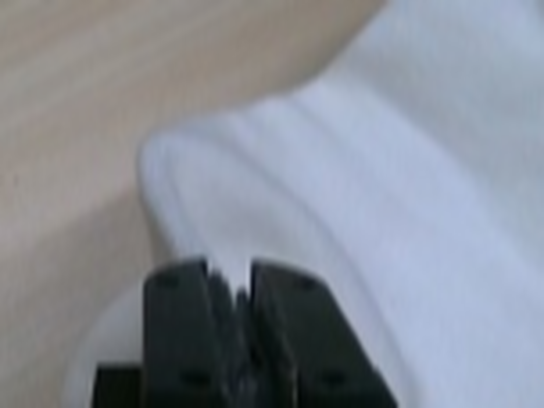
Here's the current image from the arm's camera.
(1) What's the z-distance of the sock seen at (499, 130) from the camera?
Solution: It's 181 mm away.
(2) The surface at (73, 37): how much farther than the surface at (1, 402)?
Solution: Looks like 62 mm.
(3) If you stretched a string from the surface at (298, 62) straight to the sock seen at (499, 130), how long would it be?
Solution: About 64 mm, straight-line.
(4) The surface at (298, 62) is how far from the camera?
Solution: 223 mm or so.
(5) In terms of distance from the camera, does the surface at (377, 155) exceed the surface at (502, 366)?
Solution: yes
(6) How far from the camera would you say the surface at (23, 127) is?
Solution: Looks like 182 mm.
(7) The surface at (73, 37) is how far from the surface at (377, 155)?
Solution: About 88 mm, straight-line.
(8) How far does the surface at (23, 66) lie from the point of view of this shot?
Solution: The depth is 193 mm.
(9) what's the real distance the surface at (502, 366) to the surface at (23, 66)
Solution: The distance is about 132 mm.
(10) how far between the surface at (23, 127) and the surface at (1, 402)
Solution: About 70 mm, straight-line.
